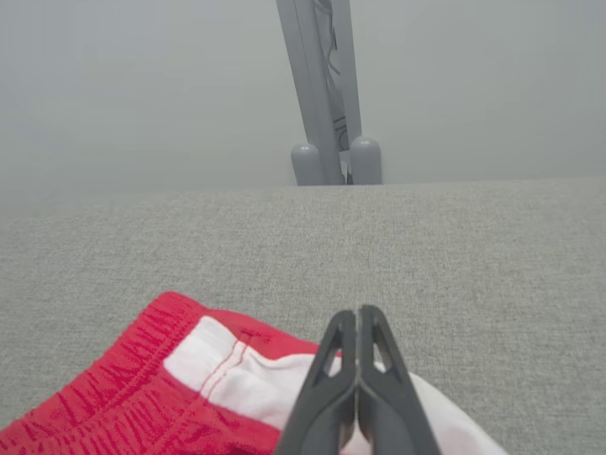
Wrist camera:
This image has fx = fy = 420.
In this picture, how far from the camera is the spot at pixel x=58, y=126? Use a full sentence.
The scene depth at the spot at pixel x=58, y=126 is 0.629 m.

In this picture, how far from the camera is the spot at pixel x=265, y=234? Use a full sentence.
The scene depth at the spot at pixel x=265, y=234 is 0.229 m.

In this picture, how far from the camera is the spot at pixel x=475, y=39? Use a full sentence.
The scene depth at the spot at pixel x=475, y=39 is 0.431 m.

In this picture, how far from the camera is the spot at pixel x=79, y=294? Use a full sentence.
The scene depth at the spot at pixel x=79, y=294 is 0.217 m.

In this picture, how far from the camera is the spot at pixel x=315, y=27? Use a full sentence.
The scene depth at the spot at pixel x=315, y=27 is 0.462 m.

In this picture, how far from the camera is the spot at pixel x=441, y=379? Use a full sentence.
The scene depth at the spot at pixel x=441, y=379 is 0.139 m.

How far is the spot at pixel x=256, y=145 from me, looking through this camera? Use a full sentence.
The estimated depth of the spot at pixel x=256, y=145 from the camera is 0.576 m.

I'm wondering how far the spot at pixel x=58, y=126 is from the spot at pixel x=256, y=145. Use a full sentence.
The Euclidean distance from the spot at pixel x=256, y=145 to the spot at pixel x=58, y=126 measures 0.282 m.

